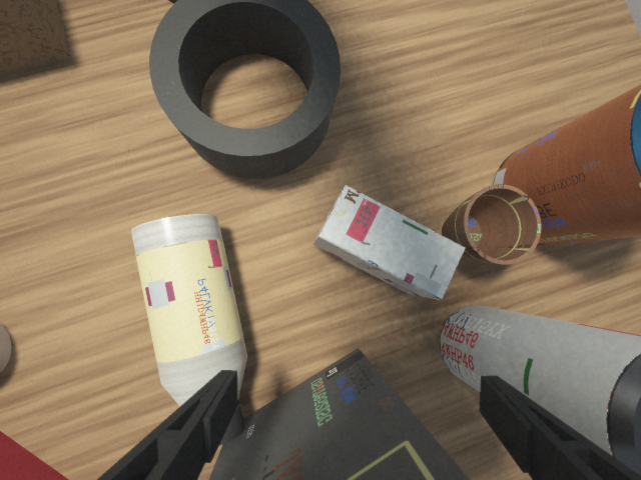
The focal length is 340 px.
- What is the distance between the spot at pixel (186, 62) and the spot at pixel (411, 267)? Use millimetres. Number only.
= 178
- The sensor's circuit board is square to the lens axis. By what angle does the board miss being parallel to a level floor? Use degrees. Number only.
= 7
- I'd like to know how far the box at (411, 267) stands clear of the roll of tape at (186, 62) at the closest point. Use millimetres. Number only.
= 36
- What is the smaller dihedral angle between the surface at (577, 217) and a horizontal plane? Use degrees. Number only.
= 90
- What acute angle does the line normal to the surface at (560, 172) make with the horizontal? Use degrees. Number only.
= 0
